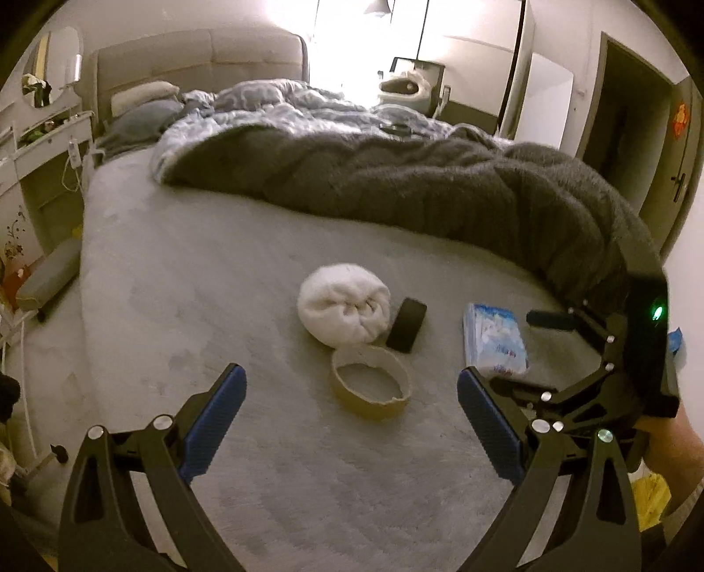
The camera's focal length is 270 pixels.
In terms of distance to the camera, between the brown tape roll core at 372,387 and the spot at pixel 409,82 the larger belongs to the spot at pixel 409,82.
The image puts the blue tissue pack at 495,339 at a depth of 0.195 m.
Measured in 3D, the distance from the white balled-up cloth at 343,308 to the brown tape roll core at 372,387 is 0.058 m.
